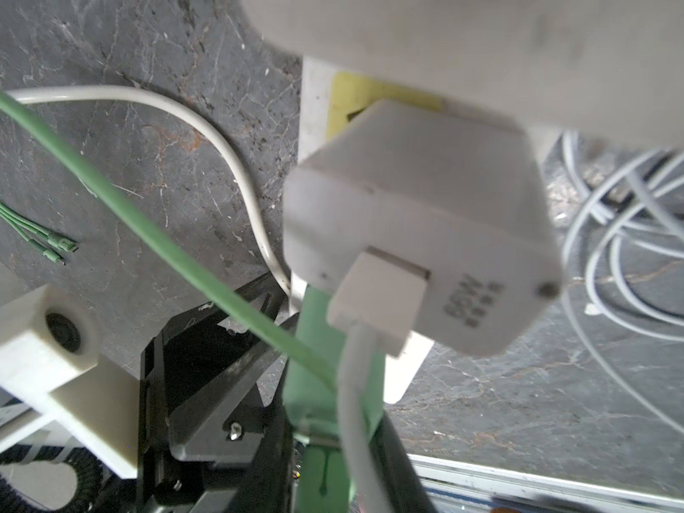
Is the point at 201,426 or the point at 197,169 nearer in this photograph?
the point at 201,426

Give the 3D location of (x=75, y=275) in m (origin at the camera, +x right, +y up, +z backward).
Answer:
(-0.308, -0.020, -0.324)

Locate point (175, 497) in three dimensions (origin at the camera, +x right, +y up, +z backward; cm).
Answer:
(-7.4, -10.0, -12.6)

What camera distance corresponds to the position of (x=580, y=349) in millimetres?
148

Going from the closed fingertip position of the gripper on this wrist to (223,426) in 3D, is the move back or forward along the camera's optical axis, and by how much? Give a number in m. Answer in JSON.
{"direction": "forward", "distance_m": 0.043}

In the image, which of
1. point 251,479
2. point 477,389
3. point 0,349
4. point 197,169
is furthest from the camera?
point 477,389

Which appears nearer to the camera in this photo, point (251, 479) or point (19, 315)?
point (251, 479)

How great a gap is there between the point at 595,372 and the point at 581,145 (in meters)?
0.116

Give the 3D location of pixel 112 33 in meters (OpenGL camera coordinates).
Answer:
(-0.113, 0.103, -0.139)

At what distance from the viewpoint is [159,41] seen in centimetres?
13.3

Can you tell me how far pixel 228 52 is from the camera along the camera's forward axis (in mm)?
125

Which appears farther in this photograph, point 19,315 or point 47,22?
point 47,22

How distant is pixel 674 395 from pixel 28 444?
0.300m

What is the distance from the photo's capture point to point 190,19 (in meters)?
0.123

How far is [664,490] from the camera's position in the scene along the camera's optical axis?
0.183 metres

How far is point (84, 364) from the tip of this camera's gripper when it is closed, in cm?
10.2

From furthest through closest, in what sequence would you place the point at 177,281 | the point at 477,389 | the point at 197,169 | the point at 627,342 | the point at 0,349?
the point at 177,281 > the point at 477,389 > the point at 197,169 > the point at 627,342 > the point at 0,349

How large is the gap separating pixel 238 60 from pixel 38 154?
0.213m

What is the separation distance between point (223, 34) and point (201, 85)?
2.7 cm

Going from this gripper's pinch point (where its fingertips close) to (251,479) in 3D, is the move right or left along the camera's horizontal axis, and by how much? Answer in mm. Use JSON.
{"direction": "left", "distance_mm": 17}

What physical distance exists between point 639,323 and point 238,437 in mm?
192

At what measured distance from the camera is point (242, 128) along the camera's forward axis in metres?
0.144

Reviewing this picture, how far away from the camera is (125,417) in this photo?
0.467ft

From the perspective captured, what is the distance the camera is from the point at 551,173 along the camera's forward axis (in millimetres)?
110

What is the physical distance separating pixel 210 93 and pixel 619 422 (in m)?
0.275

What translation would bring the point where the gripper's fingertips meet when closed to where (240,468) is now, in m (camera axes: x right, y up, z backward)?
(-0.049, -0.053, -0.054)

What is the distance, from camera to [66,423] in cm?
11.3
